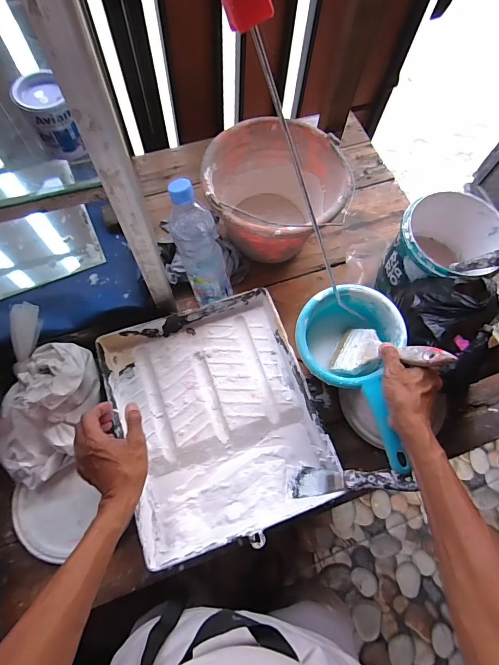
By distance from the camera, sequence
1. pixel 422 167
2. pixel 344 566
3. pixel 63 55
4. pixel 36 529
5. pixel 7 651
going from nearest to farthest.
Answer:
pixel 63 55 < pixel 7 651 < pixel 36 529 < pixel 344 566 < pixel 422 167

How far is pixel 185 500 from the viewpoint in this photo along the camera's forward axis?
1.821 ft

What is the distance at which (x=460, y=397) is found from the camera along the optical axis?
636mm

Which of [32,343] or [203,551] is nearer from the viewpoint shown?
[203,551]

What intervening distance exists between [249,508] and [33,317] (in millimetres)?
449

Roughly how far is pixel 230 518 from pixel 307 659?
0.611ft

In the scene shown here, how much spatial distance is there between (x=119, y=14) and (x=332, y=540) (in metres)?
1.521

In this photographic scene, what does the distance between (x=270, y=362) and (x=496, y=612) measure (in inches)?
15.91

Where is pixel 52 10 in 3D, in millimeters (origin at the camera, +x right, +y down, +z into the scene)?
(-119, -196, 220)

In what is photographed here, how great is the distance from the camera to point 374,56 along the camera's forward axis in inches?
40.85

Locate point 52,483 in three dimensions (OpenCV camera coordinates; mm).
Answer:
(-305, 234, 561)

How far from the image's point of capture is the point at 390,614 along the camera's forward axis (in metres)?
1.159

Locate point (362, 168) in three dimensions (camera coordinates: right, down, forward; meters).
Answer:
(0.265, -0.384, 0.846)

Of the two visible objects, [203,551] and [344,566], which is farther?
[344,566]

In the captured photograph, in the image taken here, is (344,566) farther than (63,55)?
Yes

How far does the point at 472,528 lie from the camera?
33.5cm

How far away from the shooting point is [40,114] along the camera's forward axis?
345mm

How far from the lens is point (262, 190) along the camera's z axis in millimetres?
747

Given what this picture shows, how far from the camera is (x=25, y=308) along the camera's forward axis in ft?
1.870

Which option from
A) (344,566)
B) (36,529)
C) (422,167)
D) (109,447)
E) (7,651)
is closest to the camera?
(7,651)

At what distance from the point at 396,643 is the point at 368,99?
1696 millimetres

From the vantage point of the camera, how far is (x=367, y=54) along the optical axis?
40.71 inches

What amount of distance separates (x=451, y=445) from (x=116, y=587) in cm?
57.4
